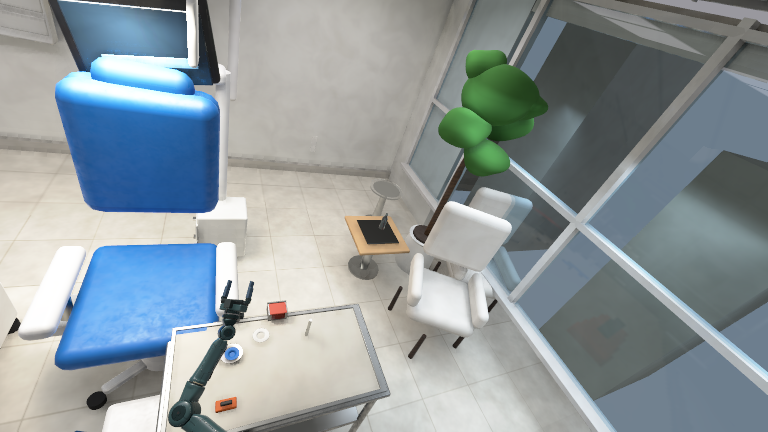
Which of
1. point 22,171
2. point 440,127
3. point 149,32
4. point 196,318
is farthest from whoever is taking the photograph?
point 22,171

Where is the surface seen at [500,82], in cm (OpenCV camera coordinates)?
(90.4, -103.6, 246.7)

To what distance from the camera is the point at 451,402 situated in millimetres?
2699

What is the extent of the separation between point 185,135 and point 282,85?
259.4 centimetres

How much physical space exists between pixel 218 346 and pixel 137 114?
45.47 inches

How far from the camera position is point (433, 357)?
2.986 metres

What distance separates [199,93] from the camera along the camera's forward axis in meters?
1.700

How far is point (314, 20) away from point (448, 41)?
1687 millimetres

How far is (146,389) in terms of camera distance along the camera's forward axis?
2.112 meters

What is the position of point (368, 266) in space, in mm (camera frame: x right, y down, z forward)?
(-177, 576, 3625)

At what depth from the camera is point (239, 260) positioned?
10.357 ft

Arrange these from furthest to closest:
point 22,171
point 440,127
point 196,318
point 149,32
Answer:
point 22,171 > point 440,127 > point 196,318 > point 149,32

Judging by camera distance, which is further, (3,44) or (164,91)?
(3,44)

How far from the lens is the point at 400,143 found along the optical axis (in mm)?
5128

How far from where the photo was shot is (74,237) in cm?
279.8

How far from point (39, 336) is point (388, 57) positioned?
162.56 inches

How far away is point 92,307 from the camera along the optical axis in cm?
164.1

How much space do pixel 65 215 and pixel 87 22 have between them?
2376 millimetres

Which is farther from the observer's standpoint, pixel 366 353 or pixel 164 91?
pixel 366 353

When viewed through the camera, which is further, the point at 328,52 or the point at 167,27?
the point at 328,52

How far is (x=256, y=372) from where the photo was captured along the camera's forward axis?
164.5 centimetres

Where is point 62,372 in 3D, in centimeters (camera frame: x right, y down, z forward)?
(-206.8, 100.6, 204.4)

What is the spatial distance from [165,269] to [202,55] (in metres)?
1.255
